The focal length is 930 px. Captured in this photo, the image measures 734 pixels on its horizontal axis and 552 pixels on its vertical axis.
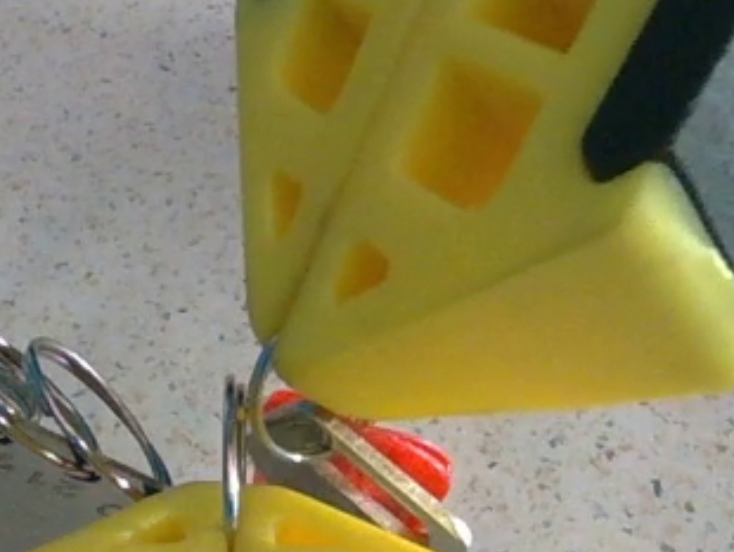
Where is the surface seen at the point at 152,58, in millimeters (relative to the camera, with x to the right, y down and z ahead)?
(-90, -92, 377)

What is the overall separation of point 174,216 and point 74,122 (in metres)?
0.066

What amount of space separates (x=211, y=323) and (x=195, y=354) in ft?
0.043

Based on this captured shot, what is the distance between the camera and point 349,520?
0.084 m

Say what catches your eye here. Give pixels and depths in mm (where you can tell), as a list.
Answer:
- keyring (235,448)
- red-headed key (382,465): 109 mm

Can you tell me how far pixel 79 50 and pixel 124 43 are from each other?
0.020 m

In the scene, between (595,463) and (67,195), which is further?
(67,195)

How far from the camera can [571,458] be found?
28.1 centimetres

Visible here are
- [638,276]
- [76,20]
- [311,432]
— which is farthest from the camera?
[76,20]

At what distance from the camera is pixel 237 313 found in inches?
11.78

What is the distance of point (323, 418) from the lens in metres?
0.107

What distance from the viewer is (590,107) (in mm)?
63

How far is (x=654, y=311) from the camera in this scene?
0.233ft

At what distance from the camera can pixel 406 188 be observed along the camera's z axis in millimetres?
74

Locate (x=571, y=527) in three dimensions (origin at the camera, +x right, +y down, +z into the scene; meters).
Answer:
(0.054, 0.067, 0.267)

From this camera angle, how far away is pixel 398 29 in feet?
0.250

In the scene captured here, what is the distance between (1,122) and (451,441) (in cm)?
20.9

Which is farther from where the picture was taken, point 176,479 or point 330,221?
point 176,479
